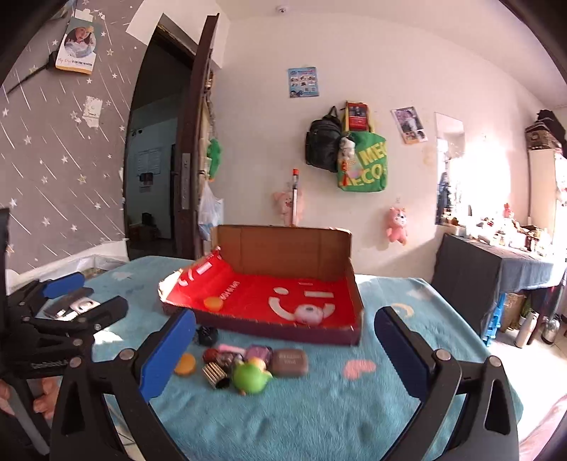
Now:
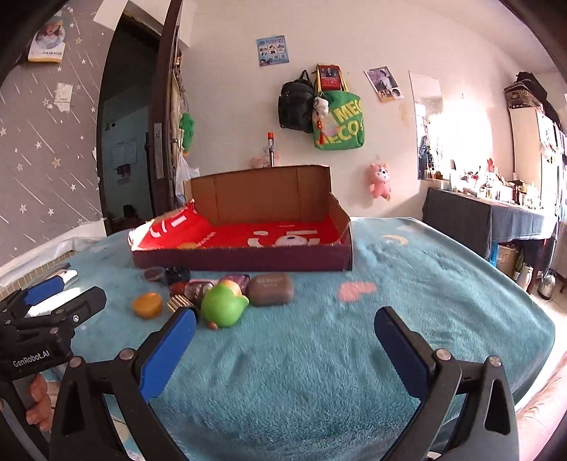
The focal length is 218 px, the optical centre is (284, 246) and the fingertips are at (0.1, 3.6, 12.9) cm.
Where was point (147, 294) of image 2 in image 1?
[182, 356]
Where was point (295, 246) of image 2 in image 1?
[312, 325]
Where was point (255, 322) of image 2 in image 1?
[276, 392]
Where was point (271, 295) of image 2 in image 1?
[290, 371]
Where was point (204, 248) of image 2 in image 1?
[232, 316]
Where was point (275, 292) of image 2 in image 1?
[293, 369]
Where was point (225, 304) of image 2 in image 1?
[253, 378]
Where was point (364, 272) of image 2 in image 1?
[368, 350]
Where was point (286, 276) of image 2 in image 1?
[303, 354]
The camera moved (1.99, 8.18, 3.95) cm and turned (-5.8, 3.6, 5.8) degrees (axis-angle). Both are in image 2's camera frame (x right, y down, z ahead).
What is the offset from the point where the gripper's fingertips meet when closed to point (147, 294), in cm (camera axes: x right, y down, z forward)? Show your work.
Same point in image 1: (182, 356)
Lens distortion: too large to triangulate
Estimated depth ≈ 21.4 cm
Right of the camera ≈ -15.9 cm
Down from the camera ≈ 5.7 cm
Offset = (right, down, depth) - fingertips = (-15.9, 5.7, 21.4) - (0.1, 3.6, 12.9) = (-16.0, 2.1, 8.5) cm
Is that point where the fingertips would close? no
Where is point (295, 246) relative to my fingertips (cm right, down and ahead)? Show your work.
Same point in image 1: (312, 325)
Lens distortion: too large to triangulate
Estimated depth ≈ 26.7 cm
Right of the camera = (x - centre x) * depth / focal length = (295 - 284) * 26.7 / 218 = 1.3 cm
Down from the camera = (y - centre y) * depth / focal length = (246 - 246) * 26.7 / 218 = 0.0 cm
Offset = (right, down, depth) - fingertips = (1.3, 0.0, 26.7) - (0.1, 3.6, 12.9) = (1.2, -3.6, 13.8) cm
Is that point where the fingertips would close? no
